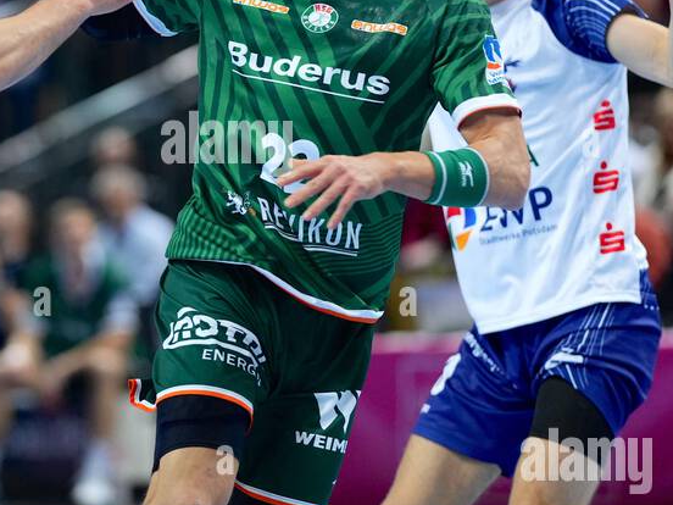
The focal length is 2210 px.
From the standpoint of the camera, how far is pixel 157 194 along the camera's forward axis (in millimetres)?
17663

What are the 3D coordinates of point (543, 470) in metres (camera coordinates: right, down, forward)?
(0.61, 0.64, 6.59)

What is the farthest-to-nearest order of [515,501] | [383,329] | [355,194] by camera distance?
[383,329] → [515,501] → [355,194]

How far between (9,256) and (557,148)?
9.67 m

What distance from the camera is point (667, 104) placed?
14.7m

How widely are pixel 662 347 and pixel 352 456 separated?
2.17m

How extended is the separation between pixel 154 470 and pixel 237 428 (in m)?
0.25

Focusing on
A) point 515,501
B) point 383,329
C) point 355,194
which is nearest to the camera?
point 355,194

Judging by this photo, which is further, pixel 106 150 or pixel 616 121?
pixel 106 150

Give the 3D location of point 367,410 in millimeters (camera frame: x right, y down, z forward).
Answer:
(196, 1002, 14070)

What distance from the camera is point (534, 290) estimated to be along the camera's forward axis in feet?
23.1

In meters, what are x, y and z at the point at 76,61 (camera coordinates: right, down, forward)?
(-2.27, -1.66, 19.13)

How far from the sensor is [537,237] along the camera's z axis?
714 cm

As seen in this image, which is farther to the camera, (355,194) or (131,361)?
(131,361)

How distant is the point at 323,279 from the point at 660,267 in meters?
7.58

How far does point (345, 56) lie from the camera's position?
20.8 feet

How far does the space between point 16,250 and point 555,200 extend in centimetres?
972

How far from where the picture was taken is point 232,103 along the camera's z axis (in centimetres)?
643

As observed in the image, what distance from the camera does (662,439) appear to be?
1355cm

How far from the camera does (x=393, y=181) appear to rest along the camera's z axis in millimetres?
5672

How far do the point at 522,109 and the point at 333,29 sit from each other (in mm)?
1055

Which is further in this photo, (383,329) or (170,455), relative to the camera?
(383,329)

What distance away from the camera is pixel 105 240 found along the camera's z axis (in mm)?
15931
